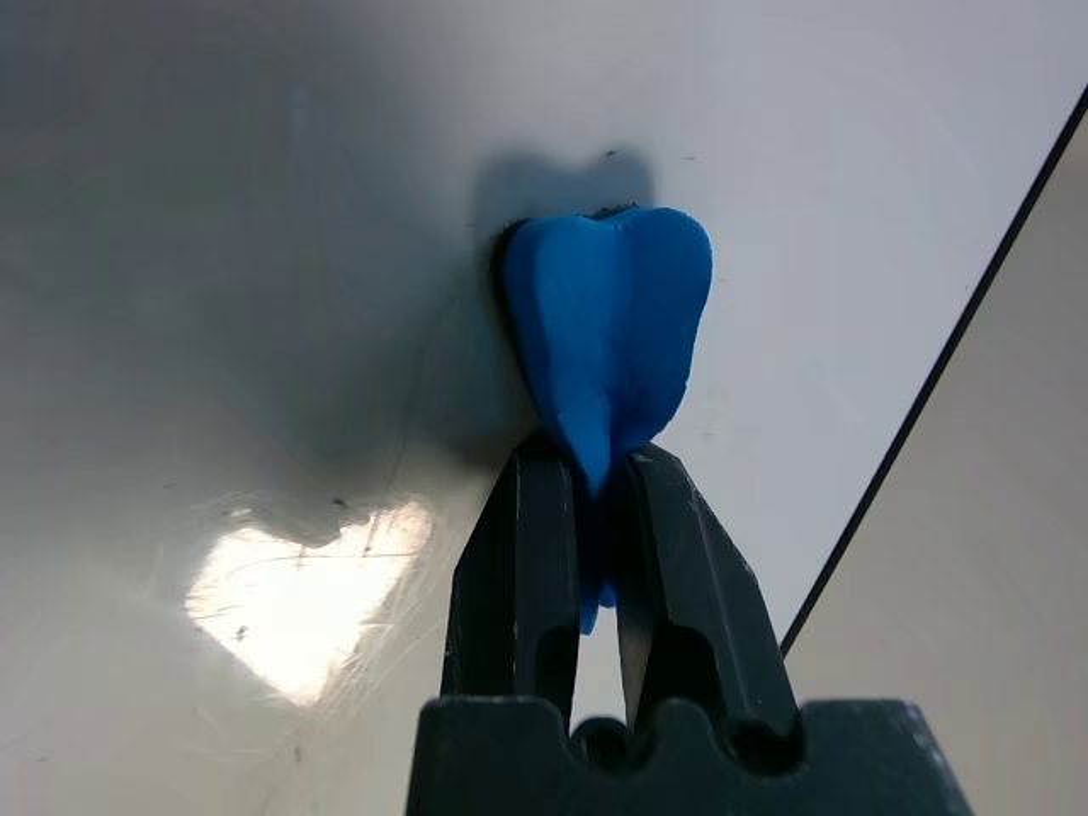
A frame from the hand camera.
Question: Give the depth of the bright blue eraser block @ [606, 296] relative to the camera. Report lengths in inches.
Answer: approximately 4.3 in

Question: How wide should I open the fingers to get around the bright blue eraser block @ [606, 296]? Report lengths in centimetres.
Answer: approximately 2.9 cm

